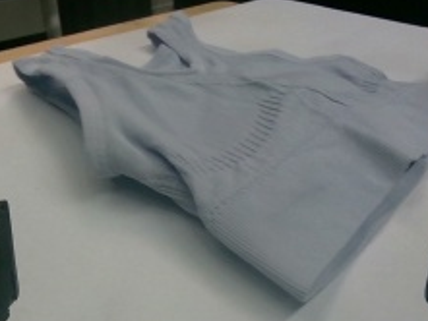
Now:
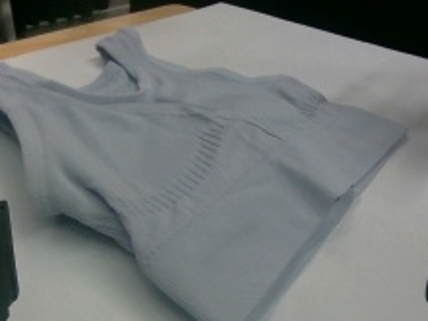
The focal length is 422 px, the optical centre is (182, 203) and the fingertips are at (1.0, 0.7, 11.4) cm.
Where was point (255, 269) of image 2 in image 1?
[326, 228]
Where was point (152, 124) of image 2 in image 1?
[208, 93]
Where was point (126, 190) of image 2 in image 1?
[186, 151]
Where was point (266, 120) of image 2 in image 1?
[326, 93]
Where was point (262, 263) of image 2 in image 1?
[333, 224]
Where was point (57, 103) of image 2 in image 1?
[113, 74]
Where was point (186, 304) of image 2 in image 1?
[255, 258]
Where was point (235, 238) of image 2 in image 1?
[302, 198]
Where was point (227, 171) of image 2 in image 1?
[290, 134]
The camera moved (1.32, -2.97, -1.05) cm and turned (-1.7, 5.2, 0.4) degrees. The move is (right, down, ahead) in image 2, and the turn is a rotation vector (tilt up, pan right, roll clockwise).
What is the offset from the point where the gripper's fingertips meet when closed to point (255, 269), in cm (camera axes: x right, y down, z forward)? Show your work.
Same point in image 1: (326, 228)
Lens distortion: small
Corrected for the turn = (326, 228) rotated by (1.7, -5.2, -0.4) degrees = (284, 214)
Shift in y = 214 - 269 = -55 px
Pixels from centre = 214 - 203 = 11 px
Depth = (focal length · move down - pixels from centre · move ahead) / shift = (422 · (-2.97) - 11 · (-1.05)) / (-55) = (-1253.34 - (-11.55)) / (-55) = -1241.79 / (-55) = 22.6 cm
Right of the camera = (x - centre x) · depth / focal length = (255 - 182) · 22.6 / 422 = 3.9 cm
Down from the camera = (y - centre y) · depth / focal length = (269 - 203) · 22.6 / 422 = 3.5 cm
From the fingertips = (right, down, depth) - fingertips = (3.9, 3.5, 22.6) - (1.0, 0.7, 11.4) = (2.9, 2.8, 11.2) cm
Between the fingers? no
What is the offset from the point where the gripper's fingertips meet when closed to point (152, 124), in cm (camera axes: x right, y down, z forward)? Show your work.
Same point in image 1: (208, 93)
Lens distortion: small
Corrected for the turn = (208, 93) rotated by (1.7, -5.2, -0.4) degrees = (169, 80)
Shift in y = 80 - 124 = -44 px
Pixels from centre = 80 - 203 = -123 px
Depth = (focal length · move down - pixels from centre · move ahead) / shift = (422 · (-2.97) - (-123) · (-1.05)) / (-44) = (-1253.34 - 129.15) / (-44) = -1382.49 / (-44) = 31.4 cm
Right of the camera = (x - centre x) · depth / focal length = (152 - 182) · 31.4 / 422 = -2.2 cm
Down from the camera = (y - centre y) · depth / focal length = (124 - 203) · 31.4 / 422 = -5.9 cm
From the fingertips = (right, down, depth) - fingertips = (-2.2, -5.9, 31.4) - (1.0, 0.7, 11.4) = (-3.2, -6.6, 20.0) cm
Between the fingers? no
